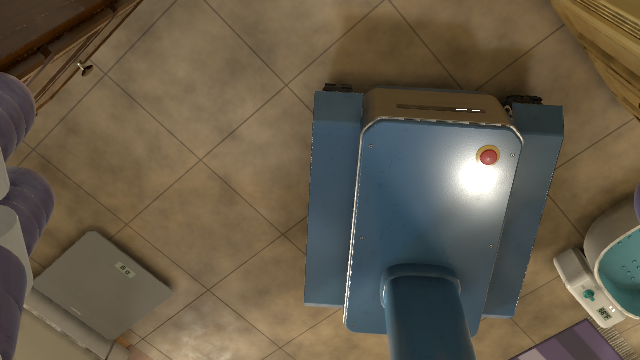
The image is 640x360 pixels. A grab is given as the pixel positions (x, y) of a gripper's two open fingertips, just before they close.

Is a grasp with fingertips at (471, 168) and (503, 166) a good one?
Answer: No

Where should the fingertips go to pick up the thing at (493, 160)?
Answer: [[470, 159], [506, 152]]

